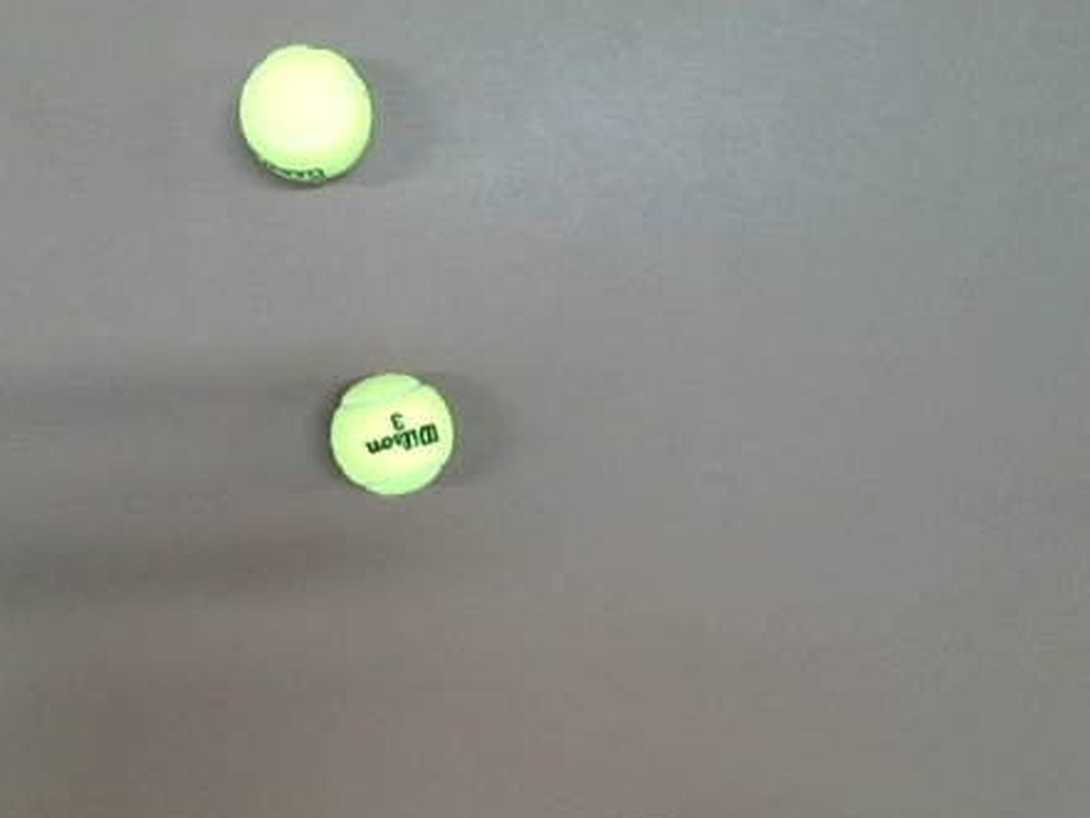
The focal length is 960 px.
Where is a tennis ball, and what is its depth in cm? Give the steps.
Position in the image: (302, 100)
Edge pixels: (259, 66), (355, 162)
Apparent size = √((355 − 259)² + (162 − 66)²) = 136 px
Actual size ≈ 6.7 cm
Distance = focal length × actual size / apparent size = 960 × 6.7 / 136 = 47.3 cm
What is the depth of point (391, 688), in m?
0.627
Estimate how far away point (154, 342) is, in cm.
57.1
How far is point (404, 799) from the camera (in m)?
0.648
